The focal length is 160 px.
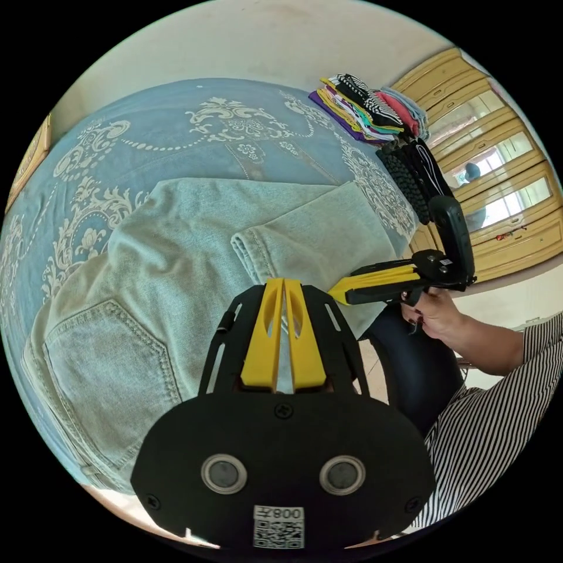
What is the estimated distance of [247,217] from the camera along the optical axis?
19.9cm

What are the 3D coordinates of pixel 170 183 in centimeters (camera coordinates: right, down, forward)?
(-13.7, -12.4, 14.7)

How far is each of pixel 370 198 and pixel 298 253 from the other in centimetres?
31.6

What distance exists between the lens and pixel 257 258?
7.15 inches

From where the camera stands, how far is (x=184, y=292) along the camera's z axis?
0.482 ft

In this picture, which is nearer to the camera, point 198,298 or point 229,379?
point 229,379

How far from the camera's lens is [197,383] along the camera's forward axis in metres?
0.134

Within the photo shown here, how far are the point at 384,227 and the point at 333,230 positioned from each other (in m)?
0.205

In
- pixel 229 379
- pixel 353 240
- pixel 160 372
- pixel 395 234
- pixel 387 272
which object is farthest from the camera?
pixel 395 234

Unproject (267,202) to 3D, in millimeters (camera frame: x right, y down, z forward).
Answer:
(-23, -121, 216)

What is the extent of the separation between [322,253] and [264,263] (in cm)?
8.9

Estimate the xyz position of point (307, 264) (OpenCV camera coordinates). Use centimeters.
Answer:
(3.1, -3.0, 21.3)

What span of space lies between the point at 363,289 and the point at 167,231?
0.226 meters

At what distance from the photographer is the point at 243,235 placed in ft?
0.576

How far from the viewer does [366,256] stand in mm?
259

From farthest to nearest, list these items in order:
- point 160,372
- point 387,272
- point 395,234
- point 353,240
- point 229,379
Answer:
point 395,234 → point 353,240 → point 387,272 → point 160,372 → point 229,379

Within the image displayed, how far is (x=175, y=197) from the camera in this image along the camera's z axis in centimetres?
15.5

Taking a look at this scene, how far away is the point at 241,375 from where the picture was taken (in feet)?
0.208

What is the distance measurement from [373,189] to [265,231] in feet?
1.302

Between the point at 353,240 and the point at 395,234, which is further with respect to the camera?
the point at 395,234

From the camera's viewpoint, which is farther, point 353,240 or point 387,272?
point 353,240

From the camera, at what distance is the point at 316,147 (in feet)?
1.052

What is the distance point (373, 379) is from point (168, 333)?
117.2 centimetres
